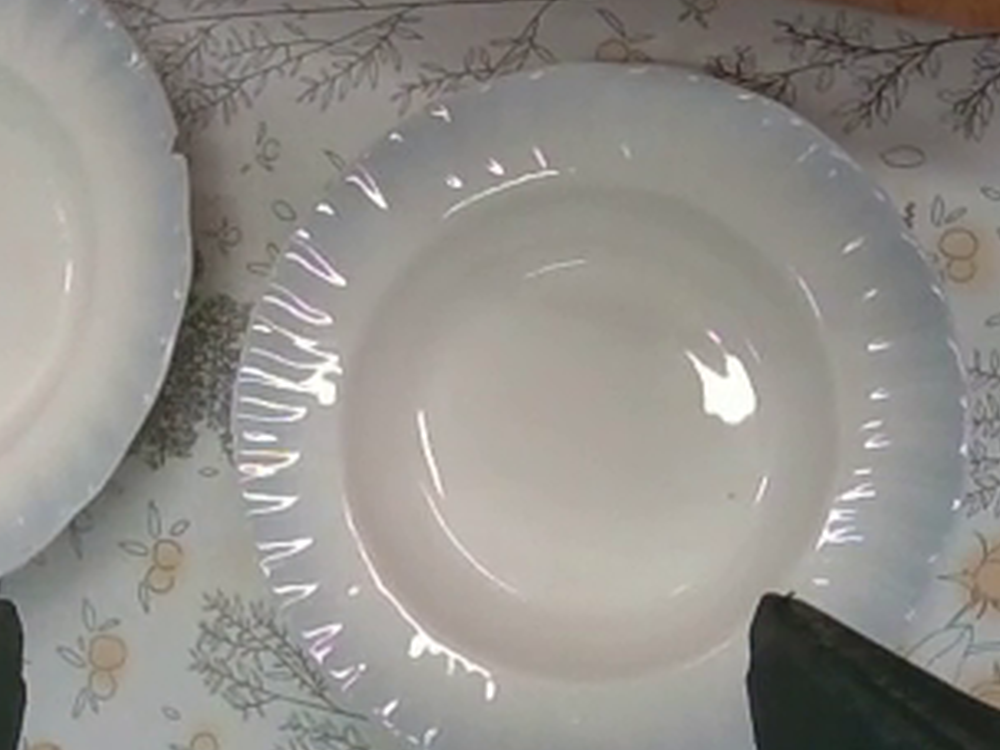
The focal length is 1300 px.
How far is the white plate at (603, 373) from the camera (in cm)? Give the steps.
Physical size ≈ 17.9 cm
Edge pixels: (320, 663), (871, 183)
Size in pixels = √((871 − 320)² + (663 − 183)²) = 731 px
Distance = focal length × physical size / size in pixels = 1300 × 17.9 / 731 = 31.8 cm
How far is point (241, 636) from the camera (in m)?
0.384
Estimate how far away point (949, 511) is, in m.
0.294
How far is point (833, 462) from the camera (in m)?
0.308
